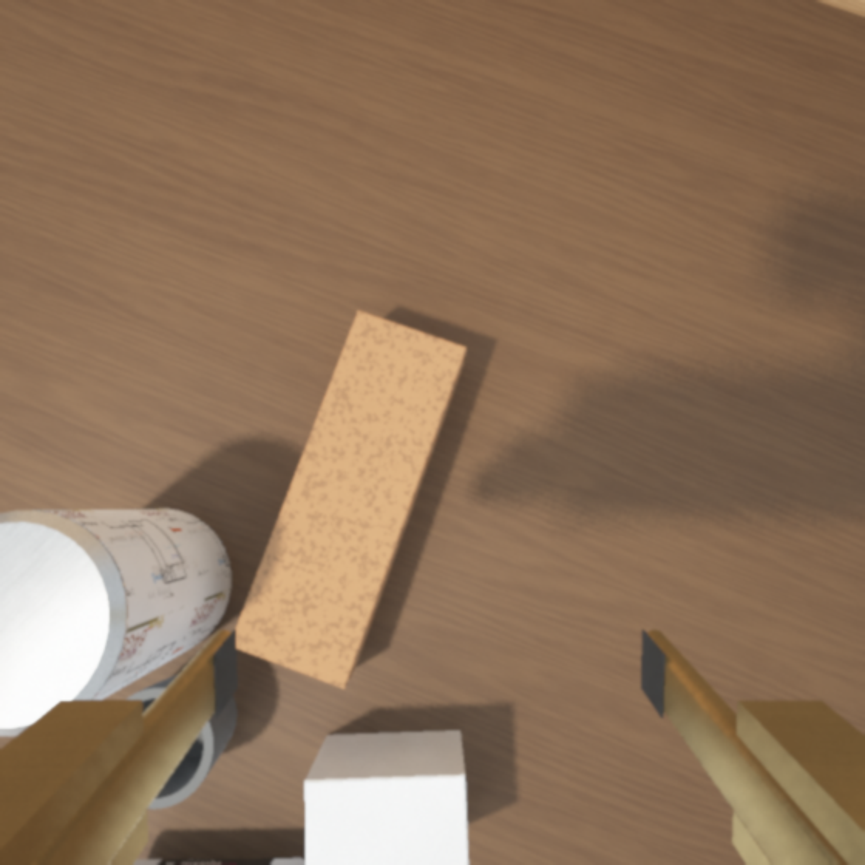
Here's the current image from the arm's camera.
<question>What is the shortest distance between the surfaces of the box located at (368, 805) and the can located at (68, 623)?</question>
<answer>7.8 cm.</answer>
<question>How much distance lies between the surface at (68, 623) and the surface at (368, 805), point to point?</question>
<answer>13.9 cm.</answer>
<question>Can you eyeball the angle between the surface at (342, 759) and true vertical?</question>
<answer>0°.</answer>
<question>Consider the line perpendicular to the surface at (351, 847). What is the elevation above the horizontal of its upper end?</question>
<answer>90°.</answer>
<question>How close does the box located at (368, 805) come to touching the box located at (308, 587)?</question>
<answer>3.1 cm.</answer>
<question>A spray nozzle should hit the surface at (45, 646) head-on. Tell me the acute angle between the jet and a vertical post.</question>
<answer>0°.</answer>
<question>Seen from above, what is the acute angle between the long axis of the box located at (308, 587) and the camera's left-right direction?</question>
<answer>70°.</answer>
